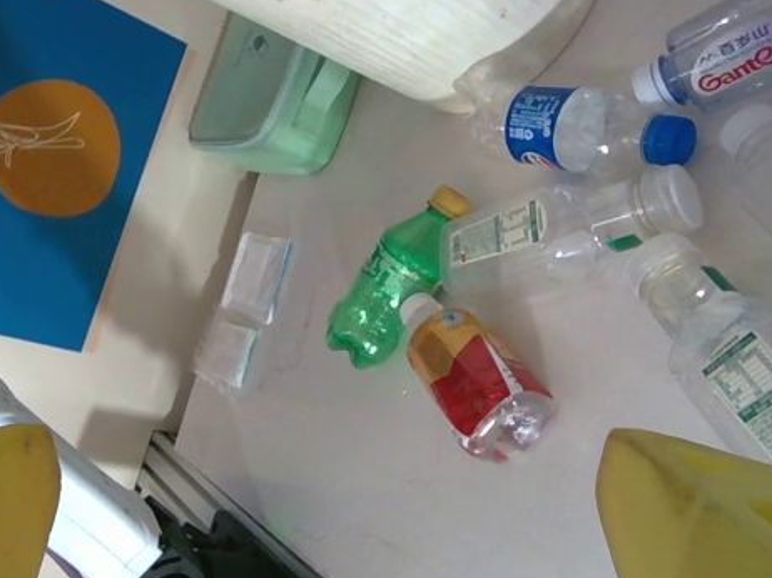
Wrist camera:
How long is it, the red-labelled bottle near 478,388? (Unit: cm) A rough figure will do. Format: JSON
Answer: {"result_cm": 13}
the red-labelled bottle near 478,388 how wide
(Unit: cm) A rough figure will do. Format: JSON
Answer: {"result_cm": 6}
Distance of the blue cap near 670,139 relative to the yellow cap near 452,202? (Unit: cm) A rough figure will do. Format: JSON
Answer: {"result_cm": 16}
What's the length of the vector from the pale tabletop near 340,493 to the red-labelled bottle near 478,388? (Unit: cm) A rough figure will do. Format: JSON
Answer: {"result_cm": 21}
